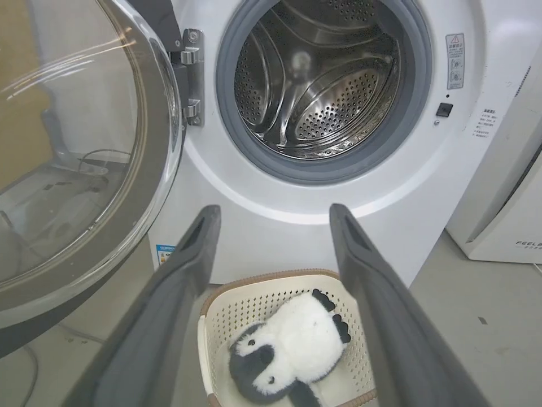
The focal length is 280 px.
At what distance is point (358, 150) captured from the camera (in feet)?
1.660

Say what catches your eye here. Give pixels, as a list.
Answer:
- cream basket [215, 316]
- washing machine door [34, 169]

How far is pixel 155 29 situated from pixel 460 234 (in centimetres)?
101.9

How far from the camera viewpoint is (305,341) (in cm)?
47.2

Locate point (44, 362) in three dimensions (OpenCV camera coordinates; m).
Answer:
(-0.426, 0.300, 0.515)

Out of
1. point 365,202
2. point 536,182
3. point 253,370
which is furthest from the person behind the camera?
point 536,182

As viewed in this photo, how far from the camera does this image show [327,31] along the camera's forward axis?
0.673 m

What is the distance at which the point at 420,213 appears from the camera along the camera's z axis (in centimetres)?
53.5

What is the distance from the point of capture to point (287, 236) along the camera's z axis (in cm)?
57.1

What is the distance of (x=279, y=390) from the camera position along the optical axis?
45.7 centimetres

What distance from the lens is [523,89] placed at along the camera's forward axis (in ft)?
2.186

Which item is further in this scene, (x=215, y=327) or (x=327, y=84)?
(x=327, y=84)

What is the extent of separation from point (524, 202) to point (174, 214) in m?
0.895

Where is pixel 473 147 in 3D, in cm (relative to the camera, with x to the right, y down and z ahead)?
(35.0, -9.6, 45.4)

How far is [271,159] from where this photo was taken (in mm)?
500

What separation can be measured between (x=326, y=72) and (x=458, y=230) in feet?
2.256

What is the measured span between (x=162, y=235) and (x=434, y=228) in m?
0.563

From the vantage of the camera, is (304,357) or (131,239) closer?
(131,239)
